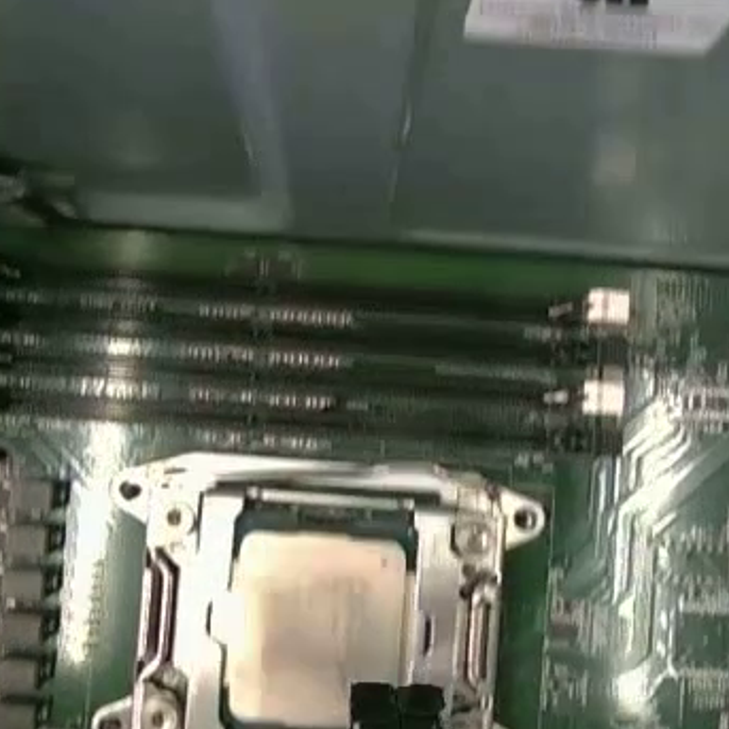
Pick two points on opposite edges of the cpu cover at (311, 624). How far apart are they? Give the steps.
Real span ~ 8.2 cm
Edge pixels: (141, 613), (496, 636)
Apparent span = sqrt((496 - 141)**2 + (636 - 613)**2) = 356 px
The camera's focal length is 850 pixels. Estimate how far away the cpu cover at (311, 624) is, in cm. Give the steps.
Depth = focal length * real span / apparent span = 850 * 8.2 / 356 = 19.6 cm
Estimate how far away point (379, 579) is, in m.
0.19
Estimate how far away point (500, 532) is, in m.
0.20
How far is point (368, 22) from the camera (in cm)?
10.3
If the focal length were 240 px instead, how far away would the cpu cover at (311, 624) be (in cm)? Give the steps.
Depth = focal length * real span / apparent span = 240 * 8.2 / 356 = 5.5 cm
